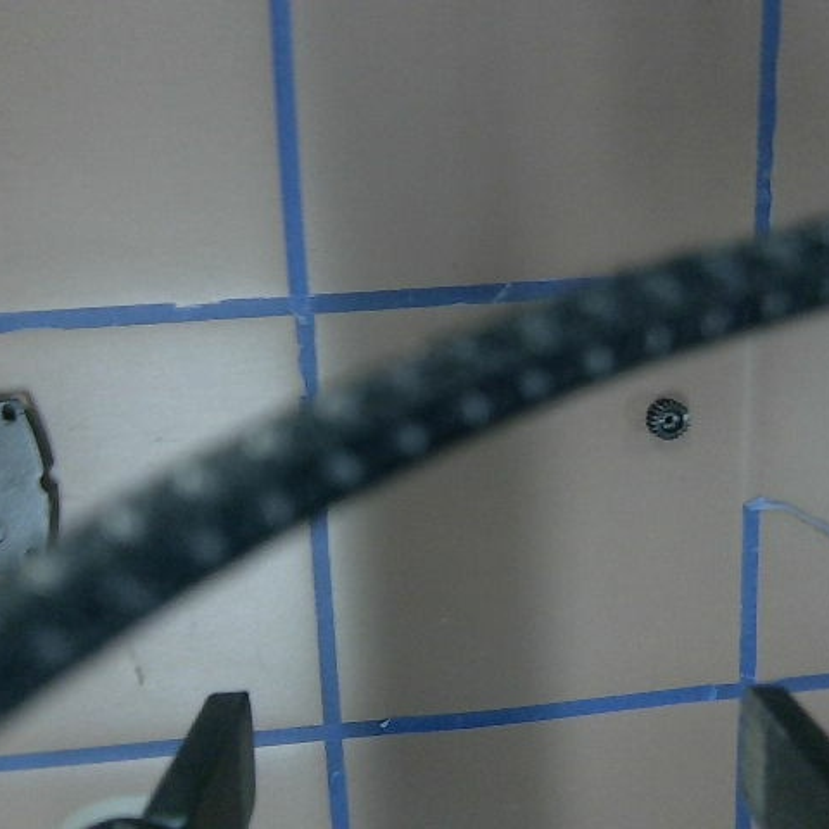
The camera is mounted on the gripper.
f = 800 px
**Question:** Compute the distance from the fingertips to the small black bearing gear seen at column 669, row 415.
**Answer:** Estimated at 29.7 cm.

